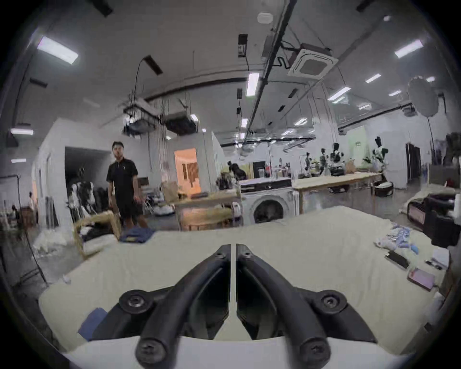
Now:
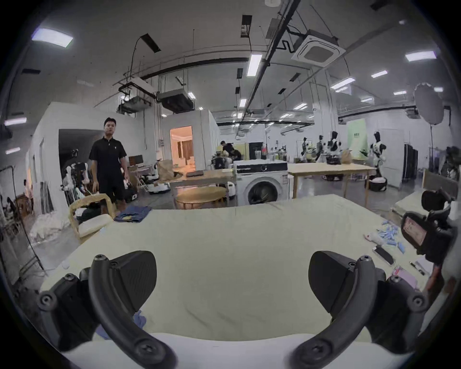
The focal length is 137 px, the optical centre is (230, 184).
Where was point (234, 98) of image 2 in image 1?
[236, 119]
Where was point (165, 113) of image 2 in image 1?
[169, 135]
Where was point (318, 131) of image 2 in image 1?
[320, 145]
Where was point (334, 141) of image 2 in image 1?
[336, 153]
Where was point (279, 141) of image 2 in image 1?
[283, 158]
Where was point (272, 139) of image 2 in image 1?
[276, 157]
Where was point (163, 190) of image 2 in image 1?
[169, 213]
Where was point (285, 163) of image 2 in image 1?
[289, 179]
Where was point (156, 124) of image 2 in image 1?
[161, 147]
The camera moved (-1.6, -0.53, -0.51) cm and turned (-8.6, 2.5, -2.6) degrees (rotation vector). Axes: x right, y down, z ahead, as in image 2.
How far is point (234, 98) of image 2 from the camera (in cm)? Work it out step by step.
Same point in image 1: (236, 119)
Lens distortion: too large to triangulate
Depth ~ 756.6 cm
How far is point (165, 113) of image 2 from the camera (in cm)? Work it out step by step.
Same point in image 1: (169, 135)
Lens distortion: too large to triangulate
Depth ~ 579.4 cm
